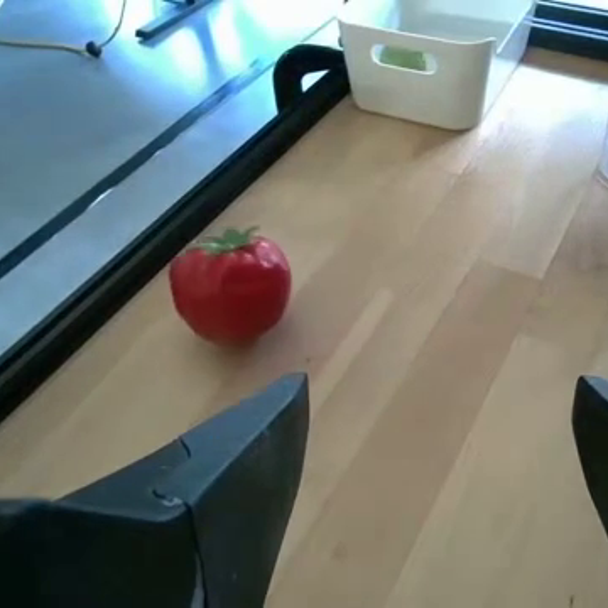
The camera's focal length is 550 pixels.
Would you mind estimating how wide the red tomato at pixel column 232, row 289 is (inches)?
I'd estimate 2.7 inches.
